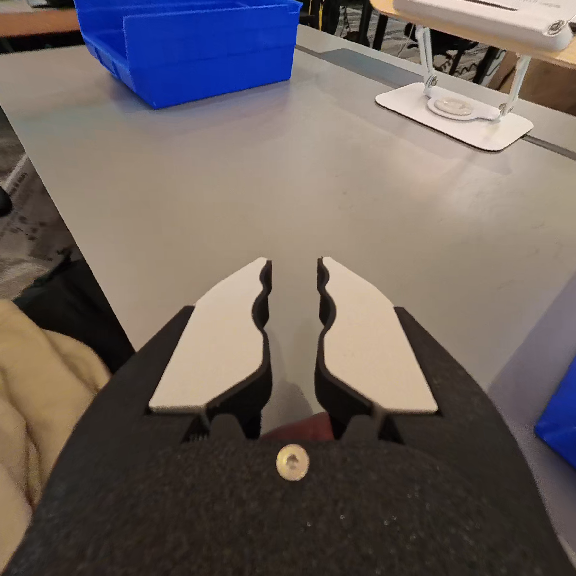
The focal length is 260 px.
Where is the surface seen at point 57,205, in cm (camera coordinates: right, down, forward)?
(-22.7, -8.2, 26.5)

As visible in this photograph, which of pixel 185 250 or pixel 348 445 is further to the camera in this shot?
pixel 185 250

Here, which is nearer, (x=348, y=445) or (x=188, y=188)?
(x=348, y=445)

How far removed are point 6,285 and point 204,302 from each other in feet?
4.782

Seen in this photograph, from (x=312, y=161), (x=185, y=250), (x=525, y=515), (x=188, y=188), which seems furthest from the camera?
(x=312, y=161)

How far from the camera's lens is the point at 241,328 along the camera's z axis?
0.279ft

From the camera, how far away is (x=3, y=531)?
0.603ft

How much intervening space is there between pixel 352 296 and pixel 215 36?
0.462 metres

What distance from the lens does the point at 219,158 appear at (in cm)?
32.5

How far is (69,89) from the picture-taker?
422mm

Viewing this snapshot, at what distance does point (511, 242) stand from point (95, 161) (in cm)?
46.3

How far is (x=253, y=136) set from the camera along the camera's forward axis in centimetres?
35.9

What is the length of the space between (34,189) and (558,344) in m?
0.859

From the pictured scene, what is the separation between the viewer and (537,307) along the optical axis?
8.37 inches

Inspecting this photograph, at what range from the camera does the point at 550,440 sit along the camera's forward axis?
14.3 centimetres

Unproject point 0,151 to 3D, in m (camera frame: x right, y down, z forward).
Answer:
(-1.722, -0.823, 1.611)

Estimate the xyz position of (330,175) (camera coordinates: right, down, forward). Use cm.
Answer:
(5.3, -13.8, 31.4)

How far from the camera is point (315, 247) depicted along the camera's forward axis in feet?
0.803

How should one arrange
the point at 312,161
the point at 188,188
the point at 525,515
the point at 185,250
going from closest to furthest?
the point at 525,515 → the point at 185,250 → the point at 188,188 → the point at 312,161

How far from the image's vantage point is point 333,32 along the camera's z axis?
4.304 ft

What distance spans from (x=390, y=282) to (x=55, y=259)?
0.778 m

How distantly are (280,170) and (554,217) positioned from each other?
0.313 meters
